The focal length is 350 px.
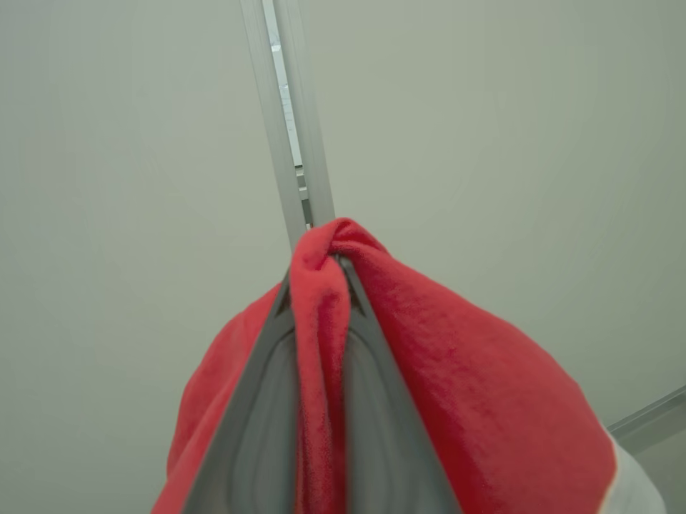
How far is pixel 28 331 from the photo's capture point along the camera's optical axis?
428mm

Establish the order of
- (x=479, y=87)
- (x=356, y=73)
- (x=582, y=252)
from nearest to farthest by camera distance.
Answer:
(x=356, y=73), (x=479, y=87), (x=582, y=252)

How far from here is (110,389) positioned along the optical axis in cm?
47.6

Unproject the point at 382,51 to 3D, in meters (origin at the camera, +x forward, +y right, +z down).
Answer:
(0.533, 0.061, -0.320)

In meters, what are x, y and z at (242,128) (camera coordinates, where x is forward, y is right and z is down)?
(0.488, -0.146, -0.187)

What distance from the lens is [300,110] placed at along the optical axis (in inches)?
19.93

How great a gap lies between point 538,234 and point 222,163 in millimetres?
589

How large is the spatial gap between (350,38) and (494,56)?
258 millimetres

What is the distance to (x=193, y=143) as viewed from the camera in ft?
1.538

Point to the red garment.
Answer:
(467, 400)

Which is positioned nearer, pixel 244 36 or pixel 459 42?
pixel 244 36

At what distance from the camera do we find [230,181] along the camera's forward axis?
0.495 m

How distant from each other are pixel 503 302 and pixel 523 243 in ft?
0.382

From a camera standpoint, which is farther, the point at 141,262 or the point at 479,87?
the point at 479,87

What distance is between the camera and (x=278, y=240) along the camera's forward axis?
533 millimetres

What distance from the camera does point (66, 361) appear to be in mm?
450

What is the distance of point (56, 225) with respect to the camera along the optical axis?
1.390ft

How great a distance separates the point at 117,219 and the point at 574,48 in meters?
0.826
